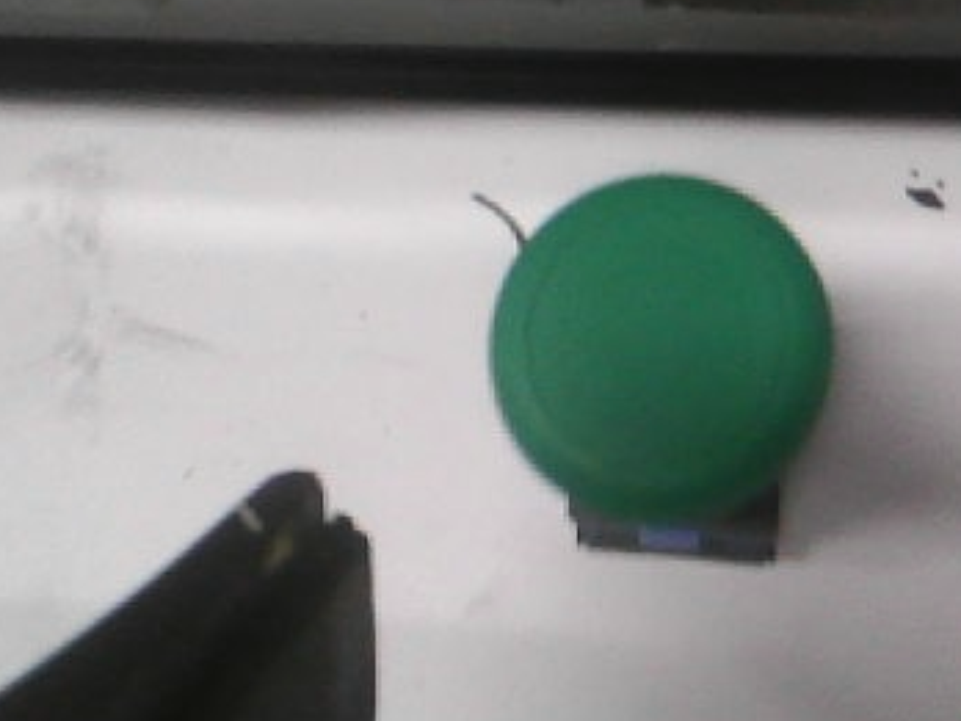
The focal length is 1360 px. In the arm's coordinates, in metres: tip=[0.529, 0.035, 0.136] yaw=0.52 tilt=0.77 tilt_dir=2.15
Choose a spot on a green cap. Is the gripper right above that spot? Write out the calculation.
Green cap: at (664, 319)
Going straight down, the gripper lands at: (753, 656)
Error right in the image ≈ -0.007 m
Error up in the image ≈ 0.030 m
Image right, in the arm's axes = (cos(yaw), sin(yaw)) = (cos(0.52), sin(0.52)) = (0.868, 0.497)
Image up, in the arm's axes = (-sin(yaw), cos(yaw)) = (-0.497, 0.868)
Move = error right · image right + error up · image up = -0.007 · (0.868, 0.497) + 0.030 · (-0.497, 0.868) = (-0.021, 0.023) m
Target = tip + move = (0.529, 0.035) + (-0.021, 0.023) = (0.508, 0.058) m
Distance to move = √((-0.021)² + 0.023²) = 0.031 m
Lined up (within 0.02 m)? 0.031 ≥ 0.02, so no
